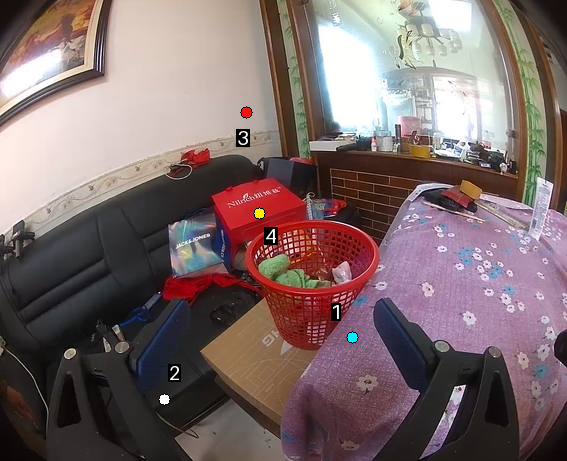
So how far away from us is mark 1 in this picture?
21.2 centimetres
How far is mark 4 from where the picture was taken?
88.5 centimetres
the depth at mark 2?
41.9 centimetres
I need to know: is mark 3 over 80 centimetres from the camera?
yes
